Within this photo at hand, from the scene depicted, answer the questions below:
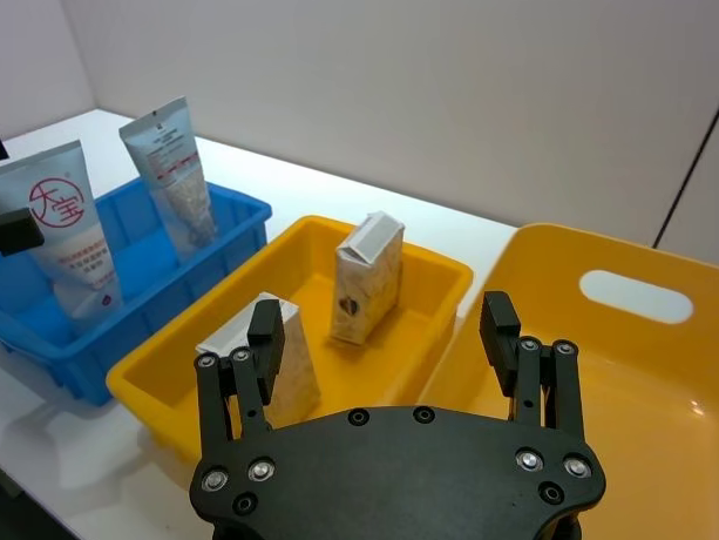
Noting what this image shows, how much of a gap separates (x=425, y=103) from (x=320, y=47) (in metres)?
0.160

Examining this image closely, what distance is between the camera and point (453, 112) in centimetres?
55.2

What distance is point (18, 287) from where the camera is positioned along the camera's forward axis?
45.7 centimetres

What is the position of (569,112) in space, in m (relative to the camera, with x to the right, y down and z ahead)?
(0.223, -0.168, 0.483)

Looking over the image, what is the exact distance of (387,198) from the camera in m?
0.654

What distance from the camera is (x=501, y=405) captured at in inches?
15.22

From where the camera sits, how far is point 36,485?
0.334 meters

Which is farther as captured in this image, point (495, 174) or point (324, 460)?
point (495, 174)

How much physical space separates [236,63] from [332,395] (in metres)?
0.525

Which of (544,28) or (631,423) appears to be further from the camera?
(544,28)

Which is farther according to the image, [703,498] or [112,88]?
[112,88]

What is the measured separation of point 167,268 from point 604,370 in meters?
0.460

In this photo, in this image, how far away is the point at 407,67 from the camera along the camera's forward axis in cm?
55.0

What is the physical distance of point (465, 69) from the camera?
515mm

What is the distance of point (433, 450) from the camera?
11.2 cm

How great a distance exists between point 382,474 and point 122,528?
29.3cm

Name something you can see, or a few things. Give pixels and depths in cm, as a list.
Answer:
- tube (61,235): 36.2 cm
- blue tray (243,224): 46.2 cm

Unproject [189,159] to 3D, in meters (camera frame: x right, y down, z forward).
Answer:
(-0.166, -0.108, 0.449)
